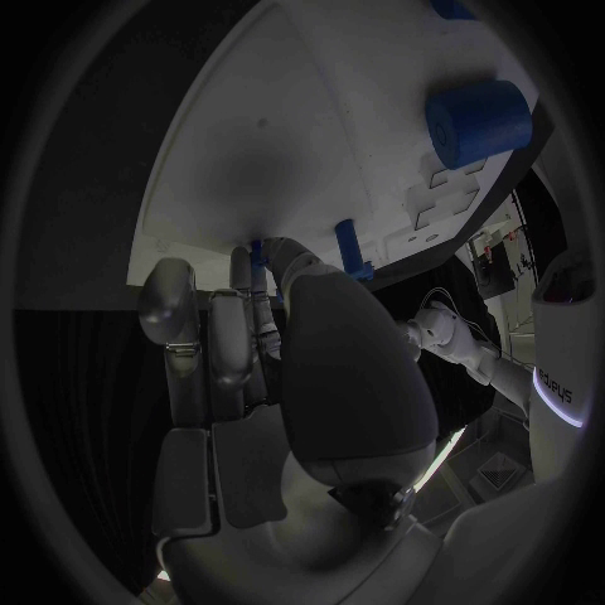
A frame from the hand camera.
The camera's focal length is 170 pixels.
Measured from the camera, the spot at x=374, y=209 sits behind the spot at x=192, y=198 by 7.0 cm.
Of the two, the spot at x=217, y=271 and the board at x=291, y=140, the farther is the spot at x=217, y=271.
The distance from the camera to the spot at x=434, y=207 comes out to 11.0 cm.
The spot at x=434, y=207 and the board at x=291, y=140 are 13.1 cm apart.
The camera sees the spot at x=281, y=226 at a depth of 11.4 cm.
As the crow flies, the spot at x=374, y=209 to the spot at x=226, y=269 is 16.1 cm.
